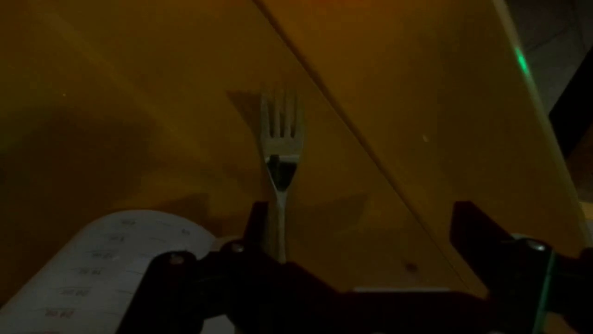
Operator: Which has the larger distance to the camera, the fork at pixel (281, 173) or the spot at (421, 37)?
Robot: The fork at pixel (281, 173), by depth.
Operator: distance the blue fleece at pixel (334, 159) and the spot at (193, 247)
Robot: I can't tell, because I don't see any blue fleece.
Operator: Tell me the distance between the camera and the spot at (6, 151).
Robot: It's roughly 18.5 centimetres from the lens.
